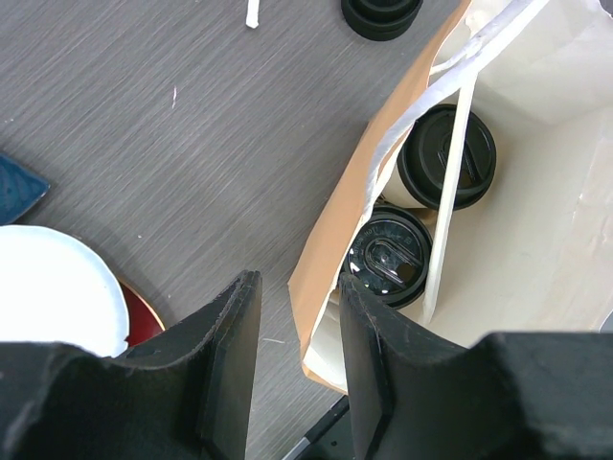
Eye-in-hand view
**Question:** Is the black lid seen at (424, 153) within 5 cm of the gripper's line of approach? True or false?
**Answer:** False.

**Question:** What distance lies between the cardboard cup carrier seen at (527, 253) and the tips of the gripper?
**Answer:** 17.8 cm.

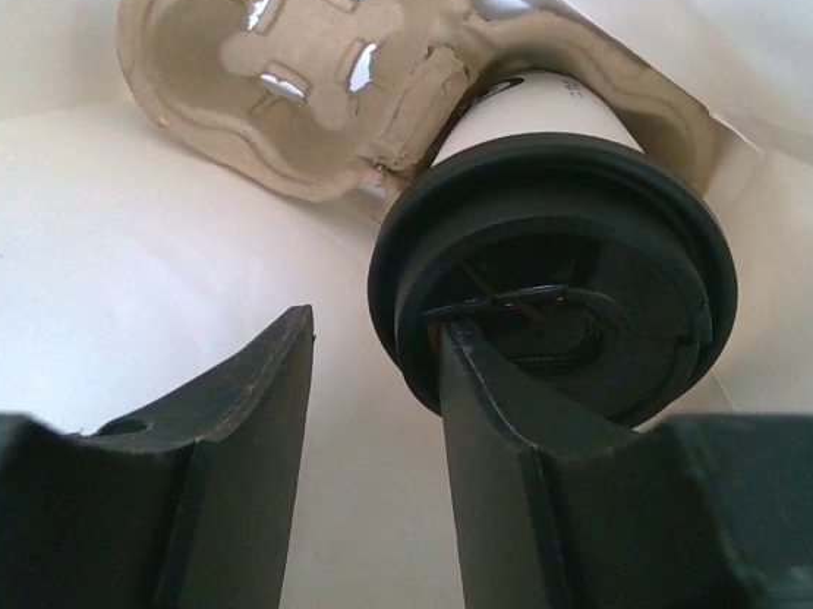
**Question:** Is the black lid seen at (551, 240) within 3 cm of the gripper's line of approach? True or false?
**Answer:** False.

